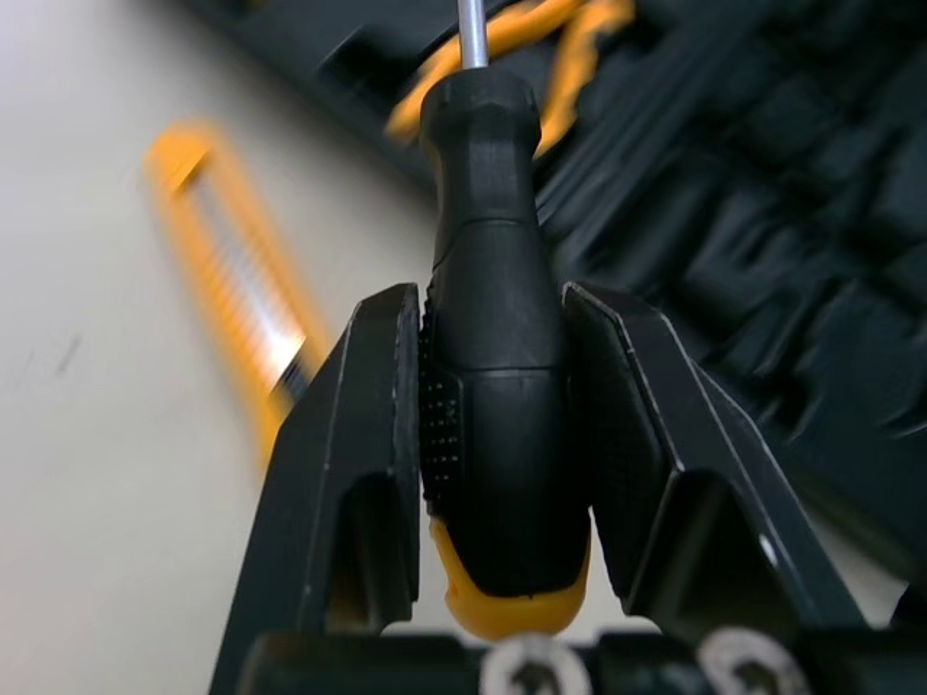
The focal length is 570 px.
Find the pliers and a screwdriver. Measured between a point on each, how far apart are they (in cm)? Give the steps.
Pliers: at (510, 25), depth ~ 20.6 cm
Screwdriver: at (500, 466), depth ~ 7.2 cm
Difference in the image plane ~ 13.3 cm
Depth difference = 20.6 - 7.2 = 13.4 cm
Straight-line distance = sqrt(difference in the image plane**2 + depth difference**2) = sqrt(13.3**2 + 13.4**2) = 18.9 cm
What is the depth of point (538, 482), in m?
0.07
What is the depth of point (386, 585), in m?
0.06
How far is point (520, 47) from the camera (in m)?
0.21
